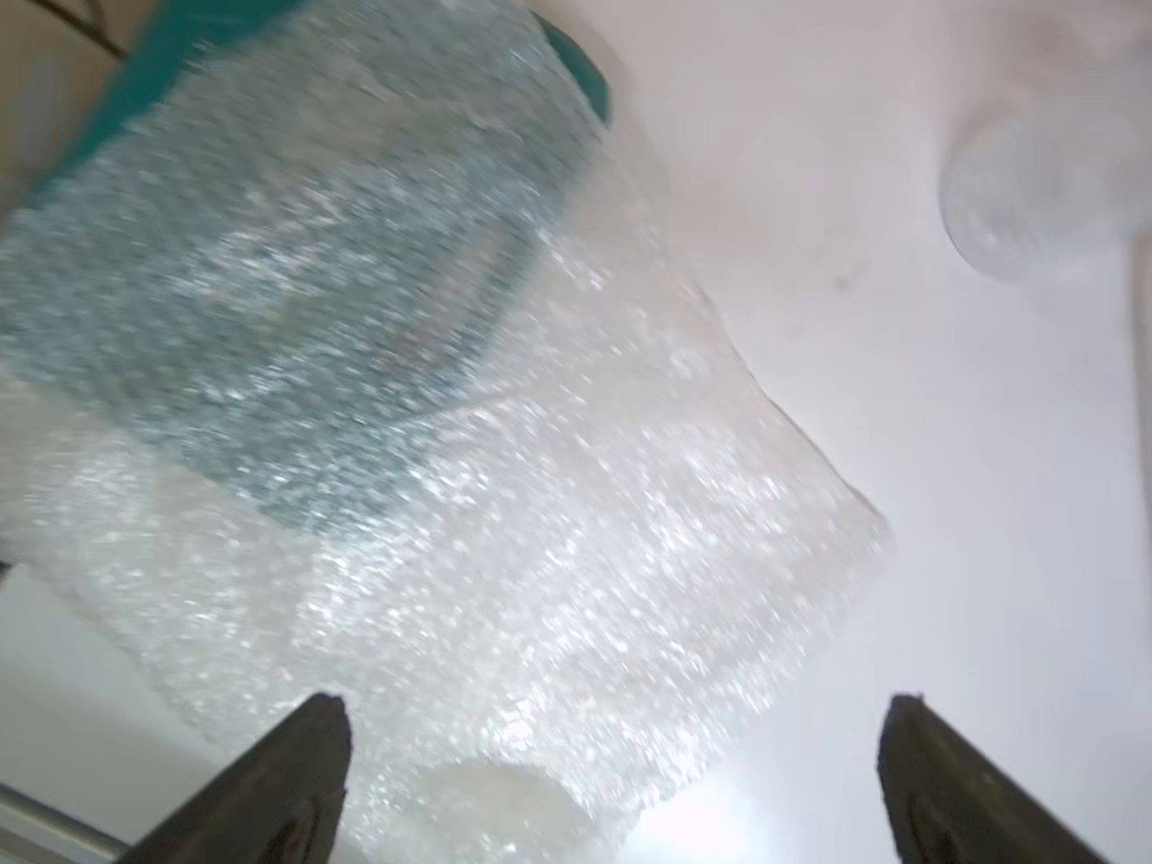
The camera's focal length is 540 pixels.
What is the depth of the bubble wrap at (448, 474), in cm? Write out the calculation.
Physical size ≈ 39.5 cm
Endpoints: (126, 132), (715, 758)
Size in the image = √((715 − 126)² + (758 − 132)²) = 860 px
Distance from the camera = focal length × physical size ÷ size in the image = 540 × 39.5 ÷ 860 = 24.8 cm
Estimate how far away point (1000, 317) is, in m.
0.33
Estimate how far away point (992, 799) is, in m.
0.07
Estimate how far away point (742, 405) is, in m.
0.31
